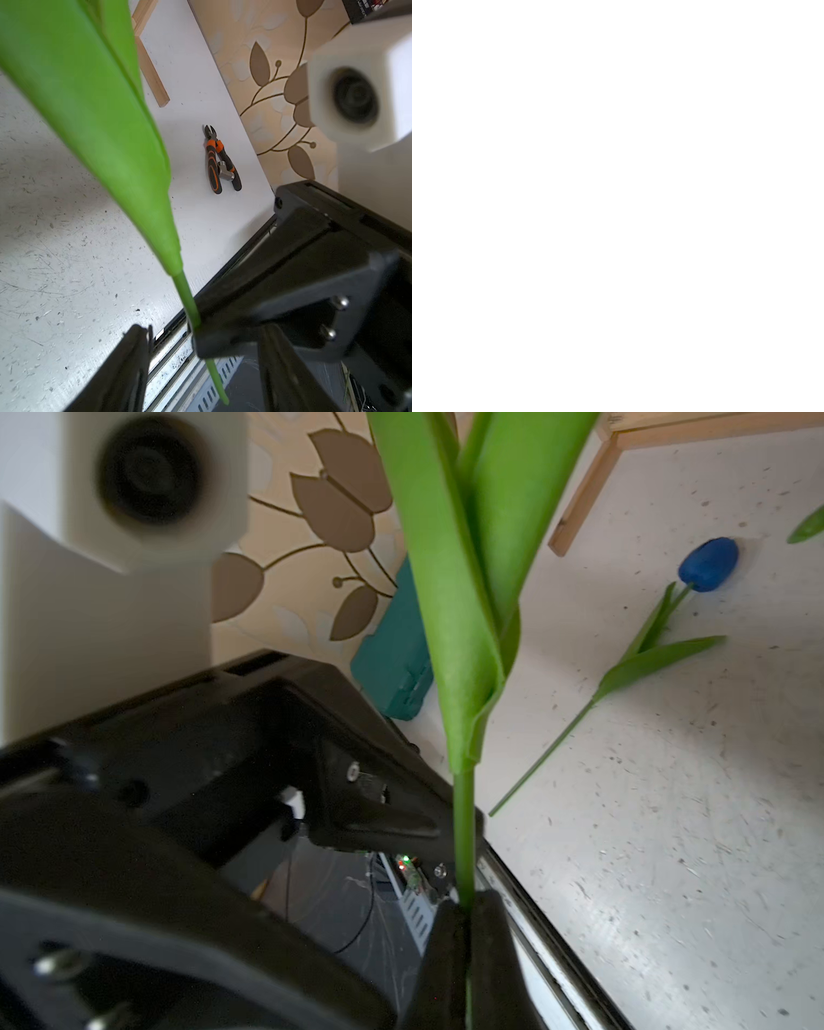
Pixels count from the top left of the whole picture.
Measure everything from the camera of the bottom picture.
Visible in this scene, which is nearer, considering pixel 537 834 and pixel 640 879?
pixel 640 879

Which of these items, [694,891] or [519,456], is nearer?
[519,456]

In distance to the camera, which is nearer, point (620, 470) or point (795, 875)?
point (795, 875)

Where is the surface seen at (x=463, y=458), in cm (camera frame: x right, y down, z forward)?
(1.0, -4.4, 6.4)

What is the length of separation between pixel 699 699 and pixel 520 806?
0.184 meters

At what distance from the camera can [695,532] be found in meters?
0.296

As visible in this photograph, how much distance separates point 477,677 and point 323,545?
0.601 metres

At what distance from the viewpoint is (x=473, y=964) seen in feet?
0.238

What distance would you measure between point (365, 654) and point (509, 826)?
380 millimetres

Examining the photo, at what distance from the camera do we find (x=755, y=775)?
0.728 ft

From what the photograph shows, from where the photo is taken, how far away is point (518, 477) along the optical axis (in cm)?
5.9

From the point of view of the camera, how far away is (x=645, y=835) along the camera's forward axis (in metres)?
0.267

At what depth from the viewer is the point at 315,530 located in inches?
23.05

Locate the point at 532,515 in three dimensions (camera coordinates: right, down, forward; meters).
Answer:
(0.022, -0.034, 0.062)

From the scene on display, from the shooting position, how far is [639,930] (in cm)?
25.5

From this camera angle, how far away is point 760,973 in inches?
7.78

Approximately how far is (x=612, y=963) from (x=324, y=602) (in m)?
0.598
